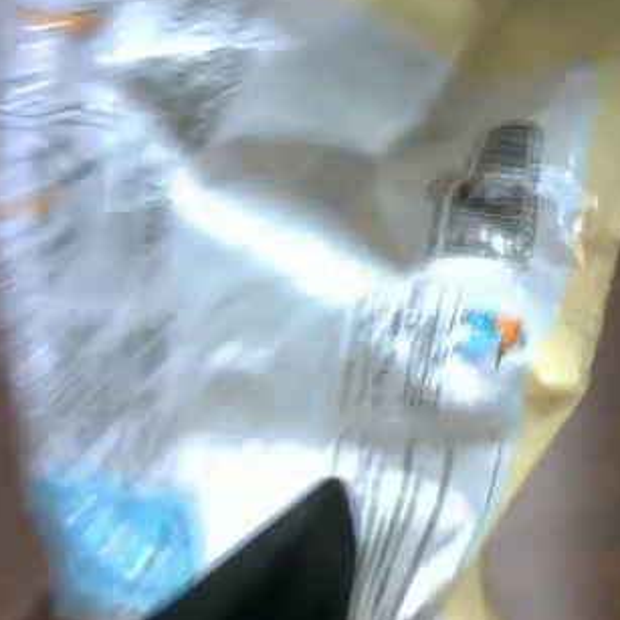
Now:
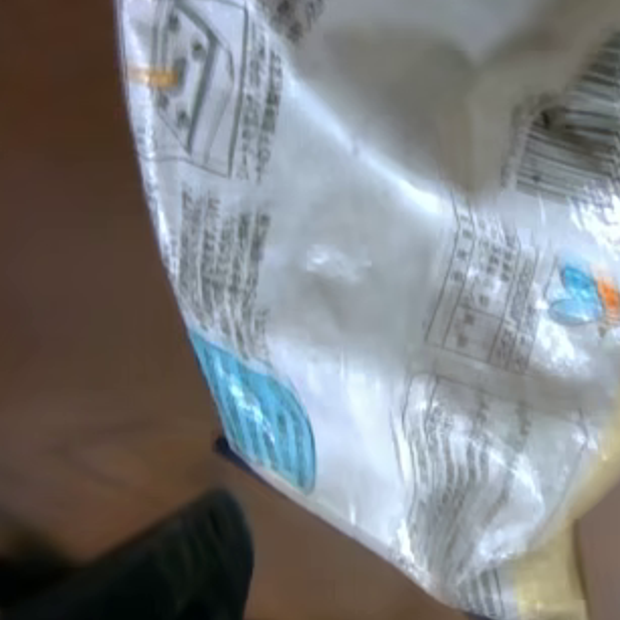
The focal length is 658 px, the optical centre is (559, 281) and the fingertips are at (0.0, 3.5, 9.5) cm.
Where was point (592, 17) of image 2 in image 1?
[478, 112]
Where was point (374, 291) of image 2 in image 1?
[285, 374]
